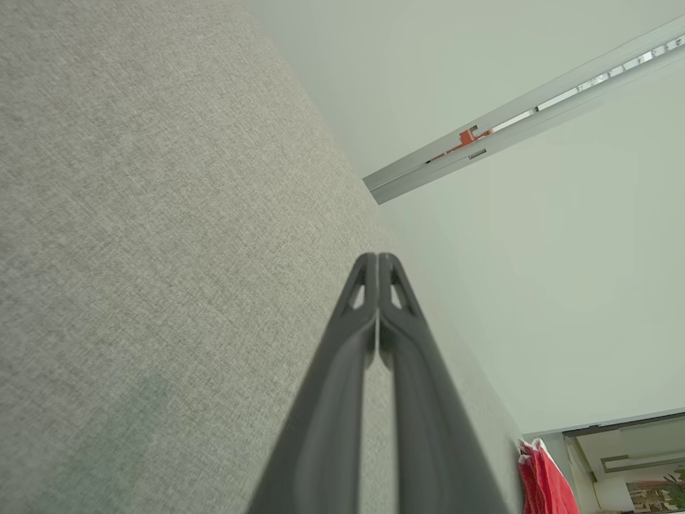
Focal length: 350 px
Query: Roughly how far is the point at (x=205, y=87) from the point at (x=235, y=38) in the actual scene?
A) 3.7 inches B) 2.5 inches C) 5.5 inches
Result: A
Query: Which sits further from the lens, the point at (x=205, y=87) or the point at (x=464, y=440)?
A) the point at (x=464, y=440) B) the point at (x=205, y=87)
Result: B
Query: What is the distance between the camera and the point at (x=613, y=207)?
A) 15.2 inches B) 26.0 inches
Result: B
